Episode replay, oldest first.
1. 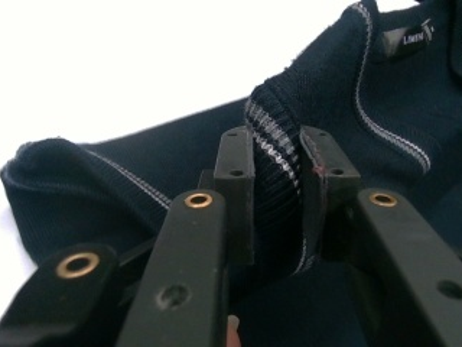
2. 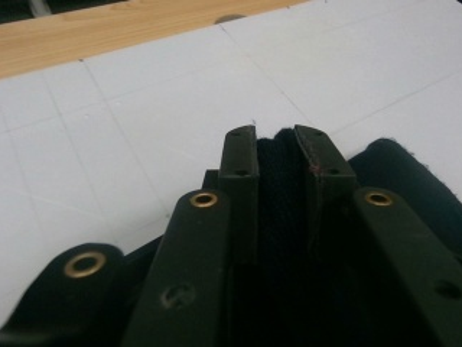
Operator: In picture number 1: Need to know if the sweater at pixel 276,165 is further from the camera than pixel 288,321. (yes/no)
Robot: No.
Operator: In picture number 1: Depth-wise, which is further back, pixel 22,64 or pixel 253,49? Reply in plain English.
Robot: Pixel 253,49 is farther.
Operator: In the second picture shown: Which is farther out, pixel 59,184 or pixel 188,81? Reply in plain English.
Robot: Pixel 188,81 is the farther one.
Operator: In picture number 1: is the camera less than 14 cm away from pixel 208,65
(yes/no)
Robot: No.
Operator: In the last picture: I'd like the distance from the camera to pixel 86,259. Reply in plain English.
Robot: Pixel 86,259 sits about 6.6 cm away.
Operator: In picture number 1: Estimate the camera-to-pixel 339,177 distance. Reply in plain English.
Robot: Maybe 8.4 cm.
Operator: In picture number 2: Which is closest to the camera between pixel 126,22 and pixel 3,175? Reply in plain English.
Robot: Should be pixel 3,175.
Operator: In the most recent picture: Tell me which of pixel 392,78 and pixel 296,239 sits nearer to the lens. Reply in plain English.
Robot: Pixel 296,239 sits closer.
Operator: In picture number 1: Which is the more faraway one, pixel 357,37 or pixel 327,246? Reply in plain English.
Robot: Pixel 357,37, by depth.
